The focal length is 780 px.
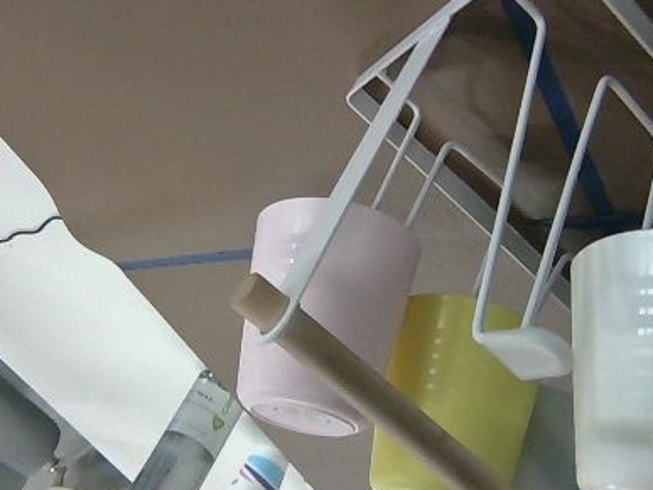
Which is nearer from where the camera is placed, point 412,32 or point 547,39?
point 547,39

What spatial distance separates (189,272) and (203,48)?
22.5cm

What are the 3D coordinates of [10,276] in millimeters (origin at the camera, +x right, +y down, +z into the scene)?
(-418, 41, 1027)

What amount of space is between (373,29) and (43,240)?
66.1 centimetres

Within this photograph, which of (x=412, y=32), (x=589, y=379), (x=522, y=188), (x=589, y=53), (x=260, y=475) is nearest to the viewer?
(x=589, y=379)

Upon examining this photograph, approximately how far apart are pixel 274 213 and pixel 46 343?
912mm

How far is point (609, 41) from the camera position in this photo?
1.054 feet

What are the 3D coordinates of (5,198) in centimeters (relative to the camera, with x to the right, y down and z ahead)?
(-35.9, -5.2, 86.5)

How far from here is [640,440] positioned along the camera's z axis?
0.233m

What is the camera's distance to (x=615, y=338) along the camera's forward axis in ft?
0.778

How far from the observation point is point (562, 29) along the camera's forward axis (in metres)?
0.326

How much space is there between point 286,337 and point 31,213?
708 mm

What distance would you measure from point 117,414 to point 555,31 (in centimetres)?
107.1

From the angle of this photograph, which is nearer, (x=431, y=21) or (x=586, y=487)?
(x=586, y=487)

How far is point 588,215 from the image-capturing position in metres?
0.395

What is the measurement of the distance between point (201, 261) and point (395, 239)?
291 millimetres

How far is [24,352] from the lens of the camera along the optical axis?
1213mm

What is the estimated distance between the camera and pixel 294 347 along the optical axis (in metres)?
0.239

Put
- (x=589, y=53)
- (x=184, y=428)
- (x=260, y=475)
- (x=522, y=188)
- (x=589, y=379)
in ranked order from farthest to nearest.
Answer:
(x=260, y=475) → (x=184, y=428) → (x=522, y=188) → (x=589, y=53) → (x=589, y=379)

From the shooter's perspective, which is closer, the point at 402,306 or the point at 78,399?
the point at 402,306

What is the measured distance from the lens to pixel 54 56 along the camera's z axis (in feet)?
1.552

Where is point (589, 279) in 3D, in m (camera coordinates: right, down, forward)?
(0.081, 0.011, 0.246)

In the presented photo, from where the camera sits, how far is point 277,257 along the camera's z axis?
0.328m
